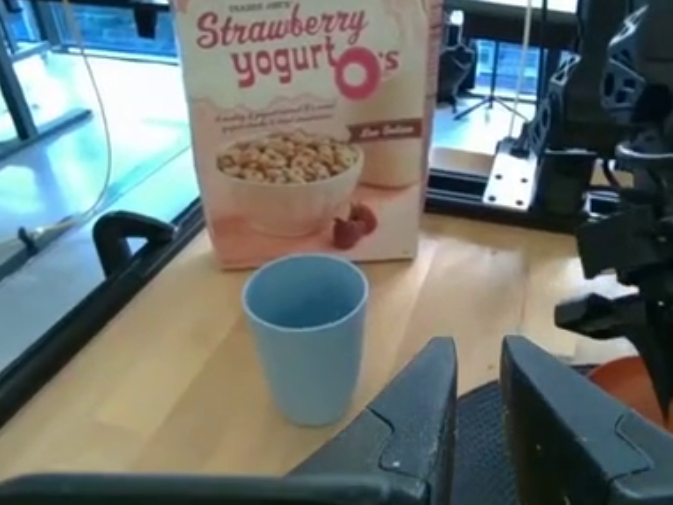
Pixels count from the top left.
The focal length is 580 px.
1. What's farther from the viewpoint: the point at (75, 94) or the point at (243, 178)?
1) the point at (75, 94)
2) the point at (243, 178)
1
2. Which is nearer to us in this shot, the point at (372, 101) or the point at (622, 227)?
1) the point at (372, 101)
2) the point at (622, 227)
2
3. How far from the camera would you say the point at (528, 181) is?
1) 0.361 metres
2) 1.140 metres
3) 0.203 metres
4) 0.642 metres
4
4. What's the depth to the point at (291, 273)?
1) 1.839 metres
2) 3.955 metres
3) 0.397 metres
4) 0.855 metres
3
